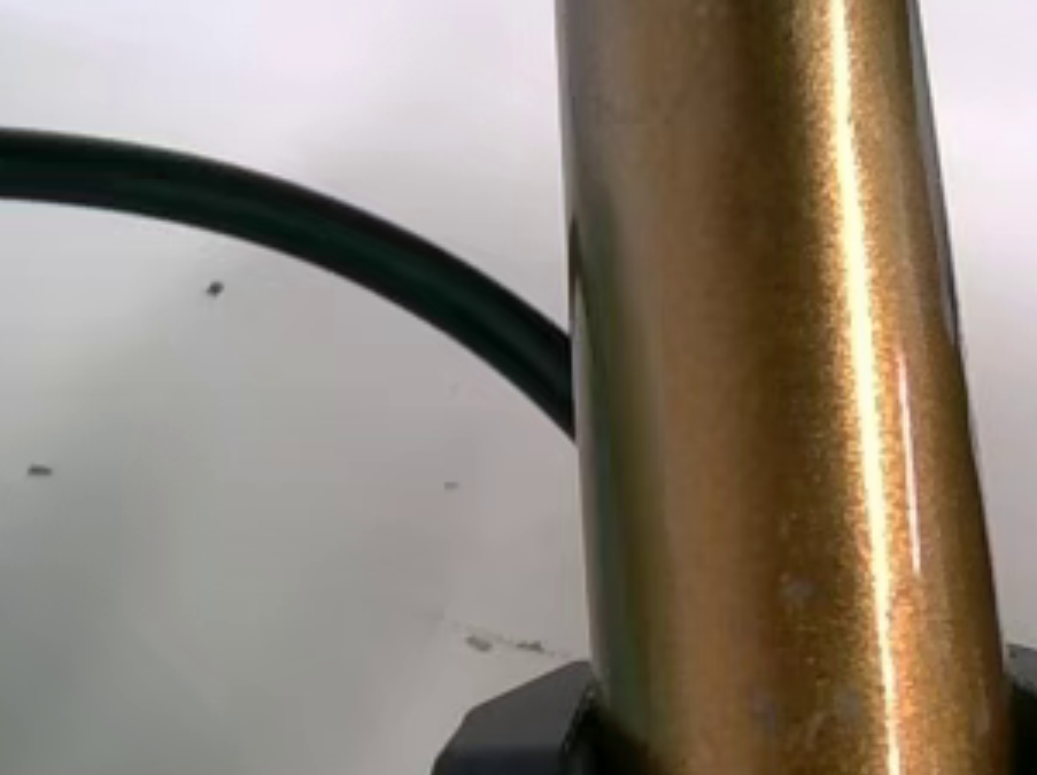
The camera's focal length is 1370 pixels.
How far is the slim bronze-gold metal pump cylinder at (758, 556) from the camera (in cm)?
8.3
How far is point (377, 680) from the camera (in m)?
0.20
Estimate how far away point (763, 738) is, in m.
0.07
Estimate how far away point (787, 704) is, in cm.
7.4
